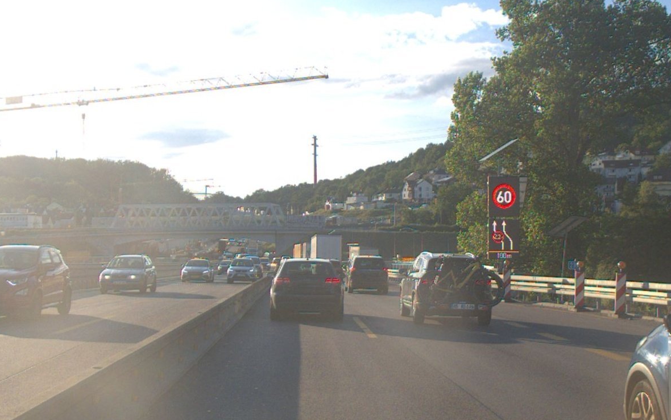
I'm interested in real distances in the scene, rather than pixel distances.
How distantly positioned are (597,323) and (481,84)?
2195 inches

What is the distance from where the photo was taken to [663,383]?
642 cm

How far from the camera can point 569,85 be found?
2687 inches

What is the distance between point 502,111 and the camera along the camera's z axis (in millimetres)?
76943

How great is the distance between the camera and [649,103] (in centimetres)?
6644

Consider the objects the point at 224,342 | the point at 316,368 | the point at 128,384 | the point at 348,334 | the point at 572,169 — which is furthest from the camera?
the point at 572,169

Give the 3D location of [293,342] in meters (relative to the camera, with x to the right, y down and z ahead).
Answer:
(-0.72, 2.19, 15.81)

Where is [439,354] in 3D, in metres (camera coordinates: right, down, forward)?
(1.63, 2.15, 14.27)

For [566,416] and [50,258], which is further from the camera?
[50,258]

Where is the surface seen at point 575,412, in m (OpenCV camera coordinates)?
(2.36, 1.90, 8.99)

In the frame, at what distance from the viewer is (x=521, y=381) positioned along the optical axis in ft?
37.4

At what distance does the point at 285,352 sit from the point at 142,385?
5834mm

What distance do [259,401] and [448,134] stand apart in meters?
70.6

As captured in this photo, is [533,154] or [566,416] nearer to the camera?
[566,416]

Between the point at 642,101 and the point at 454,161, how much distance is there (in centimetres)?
1737

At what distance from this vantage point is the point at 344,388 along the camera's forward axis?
1035cm

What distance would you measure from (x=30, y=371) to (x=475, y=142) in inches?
2697

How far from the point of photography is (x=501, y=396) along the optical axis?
394 inches

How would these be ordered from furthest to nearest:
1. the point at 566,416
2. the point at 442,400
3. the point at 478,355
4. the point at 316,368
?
the point at 478,355 → the point at 316,368 → the point at 442,400 → the point at 566,416

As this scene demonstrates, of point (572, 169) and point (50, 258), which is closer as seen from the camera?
point (50, 258)

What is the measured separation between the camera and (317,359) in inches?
530

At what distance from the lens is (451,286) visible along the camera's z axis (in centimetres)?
1927

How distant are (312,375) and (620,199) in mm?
60592
